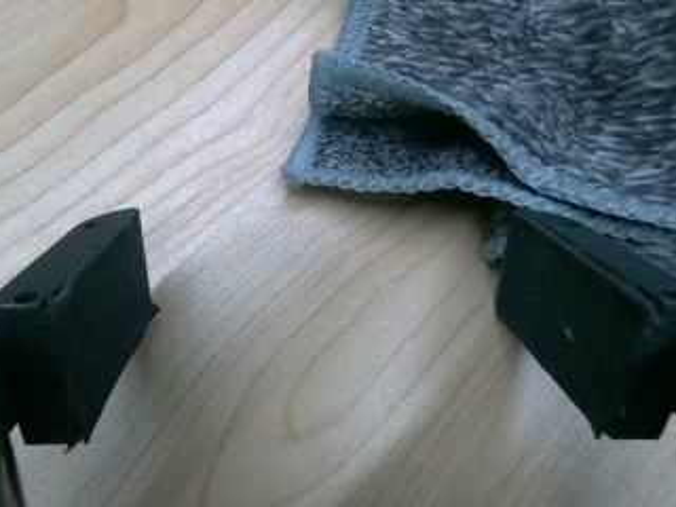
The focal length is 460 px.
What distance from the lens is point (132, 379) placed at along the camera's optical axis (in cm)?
10.3

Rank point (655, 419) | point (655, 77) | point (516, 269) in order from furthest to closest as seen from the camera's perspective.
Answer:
point (655, 77) > point (516, 269) > point (655, 419)

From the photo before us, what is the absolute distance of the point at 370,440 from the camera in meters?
0.10

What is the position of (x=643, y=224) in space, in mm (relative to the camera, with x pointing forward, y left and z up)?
(104, -65, 6)

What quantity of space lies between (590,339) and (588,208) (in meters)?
0.04

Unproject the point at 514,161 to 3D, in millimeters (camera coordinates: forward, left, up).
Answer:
(103, -38, 20)

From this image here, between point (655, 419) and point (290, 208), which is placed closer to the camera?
point (655, 419)

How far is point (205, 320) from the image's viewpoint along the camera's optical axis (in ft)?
0.36

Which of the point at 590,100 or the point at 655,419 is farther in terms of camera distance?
the point at 590,100

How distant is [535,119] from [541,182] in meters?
0.02

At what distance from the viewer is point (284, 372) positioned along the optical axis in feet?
0.35

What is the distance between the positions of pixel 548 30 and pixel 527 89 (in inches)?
0.98

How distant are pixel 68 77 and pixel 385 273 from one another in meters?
0.11

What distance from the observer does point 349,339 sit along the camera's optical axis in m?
0.11

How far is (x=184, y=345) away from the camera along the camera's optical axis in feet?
0.35

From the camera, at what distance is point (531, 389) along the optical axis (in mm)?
114

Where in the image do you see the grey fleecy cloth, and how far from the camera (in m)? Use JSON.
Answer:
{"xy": [569, 108], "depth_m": 0.120}

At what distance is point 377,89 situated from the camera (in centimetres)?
10.3
